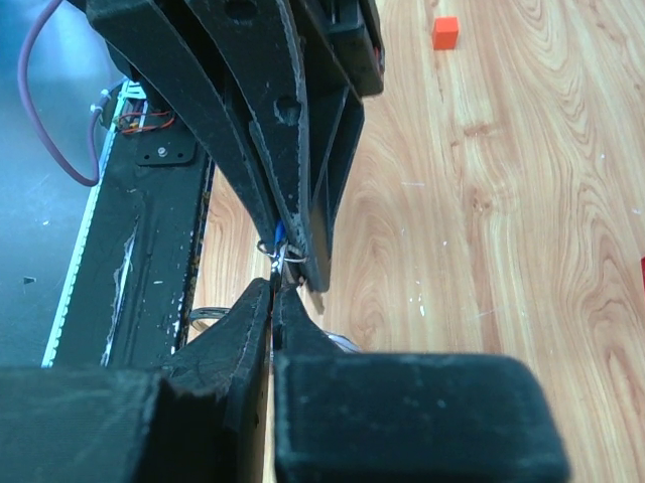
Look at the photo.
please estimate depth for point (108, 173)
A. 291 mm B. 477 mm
B.
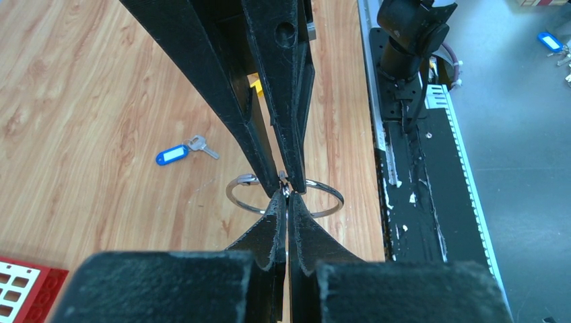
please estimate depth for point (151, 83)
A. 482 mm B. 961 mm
A.
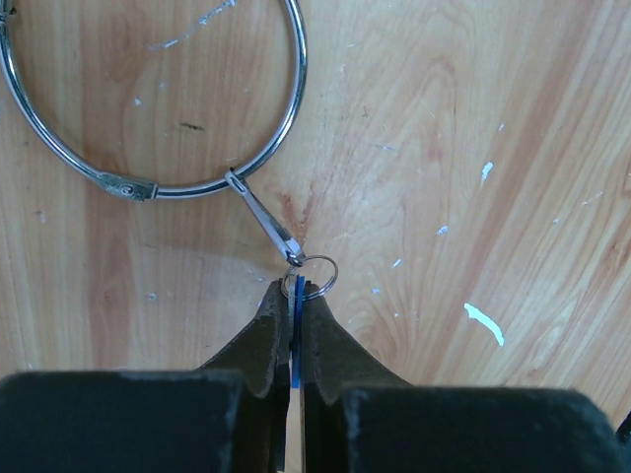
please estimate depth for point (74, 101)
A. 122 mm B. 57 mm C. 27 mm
A.
